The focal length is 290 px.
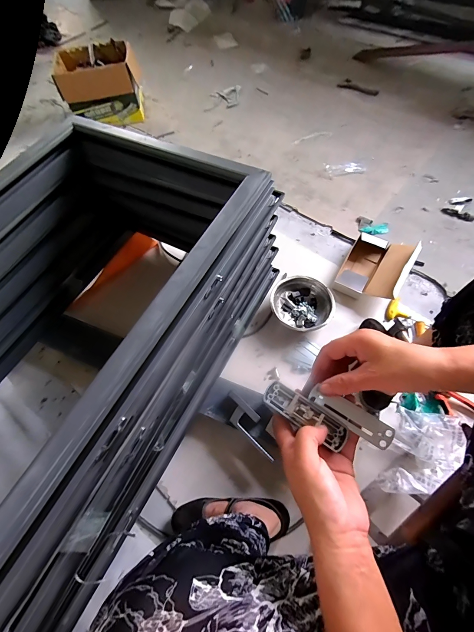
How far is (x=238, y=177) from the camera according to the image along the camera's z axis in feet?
1.906

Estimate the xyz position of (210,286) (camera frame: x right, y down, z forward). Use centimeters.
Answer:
(-4.6, -5.1, 50.6)

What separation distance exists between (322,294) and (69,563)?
80.6cm

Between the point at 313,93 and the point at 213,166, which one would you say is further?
the point at 313,93

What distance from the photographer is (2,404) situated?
32.03 inches

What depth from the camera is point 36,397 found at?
817 millimetres

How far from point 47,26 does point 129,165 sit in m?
2.171

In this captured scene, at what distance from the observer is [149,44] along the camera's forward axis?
1571mm

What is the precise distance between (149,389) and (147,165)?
528 millimetres

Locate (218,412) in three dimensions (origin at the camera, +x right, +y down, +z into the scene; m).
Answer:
(-0.047, 0.237, 0.716)

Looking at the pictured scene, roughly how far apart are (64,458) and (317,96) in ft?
5.916

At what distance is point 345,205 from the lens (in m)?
1.110

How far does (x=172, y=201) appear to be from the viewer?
749 mm

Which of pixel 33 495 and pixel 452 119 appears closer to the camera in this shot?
pixel 33 495

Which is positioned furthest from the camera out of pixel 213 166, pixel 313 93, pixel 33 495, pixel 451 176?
pixel 313 93

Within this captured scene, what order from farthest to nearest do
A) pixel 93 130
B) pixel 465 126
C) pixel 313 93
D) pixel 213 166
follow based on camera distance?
pixel 313 93, pixel 465 126, pixel 93 130, pixel 213 166

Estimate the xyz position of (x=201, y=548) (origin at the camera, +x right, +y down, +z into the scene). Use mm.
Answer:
(-38, 246, 308)

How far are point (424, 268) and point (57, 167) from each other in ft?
3.645

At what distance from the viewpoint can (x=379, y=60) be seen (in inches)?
61.91

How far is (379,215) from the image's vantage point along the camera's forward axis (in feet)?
3.586

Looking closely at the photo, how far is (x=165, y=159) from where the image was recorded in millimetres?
638

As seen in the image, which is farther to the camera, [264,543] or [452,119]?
[452,119]

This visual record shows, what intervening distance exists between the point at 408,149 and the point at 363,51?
3.057ft
